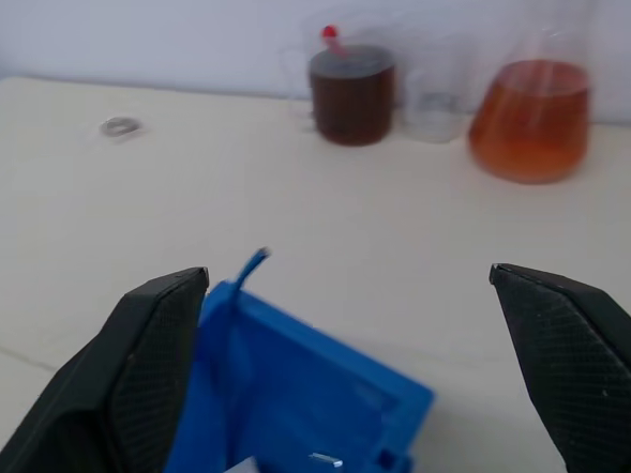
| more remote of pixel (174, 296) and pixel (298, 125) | pixel (298, 125) |
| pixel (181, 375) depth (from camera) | 8 cm |
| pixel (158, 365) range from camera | 7 cm |
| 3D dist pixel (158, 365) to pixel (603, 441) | 7 cm |
